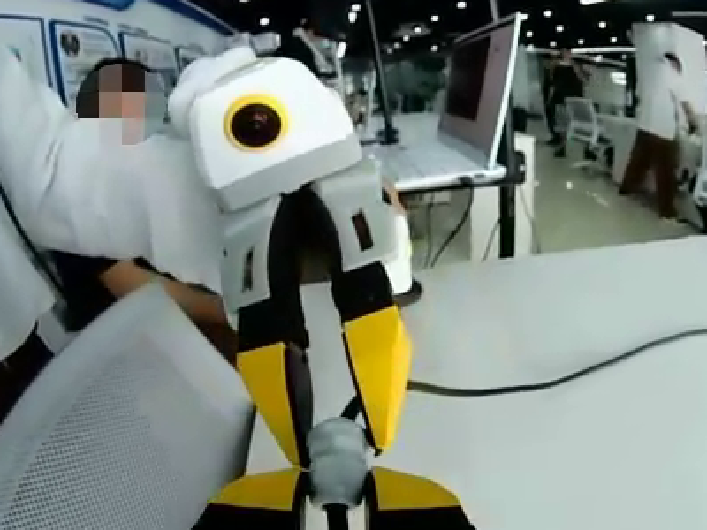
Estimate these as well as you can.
- Estimate how far from the lens the gland at (340,461) is. Answer in centimeters.
- I'd say 10.0 cm.
- is the surface at (538,431) closer than 17 cm to the camera
Answer yes or no.
- No
- If I'm looking through this camera, how far away is the surface at (278,492) in centimeters?
- 8.4 cm or so.
